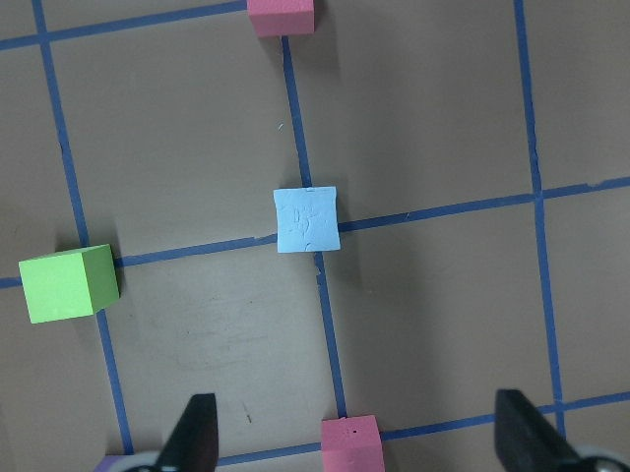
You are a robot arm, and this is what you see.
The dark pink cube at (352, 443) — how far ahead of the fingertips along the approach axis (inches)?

10.9

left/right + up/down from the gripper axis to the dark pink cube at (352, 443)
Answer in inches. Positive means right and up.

[0.8, -7.2]

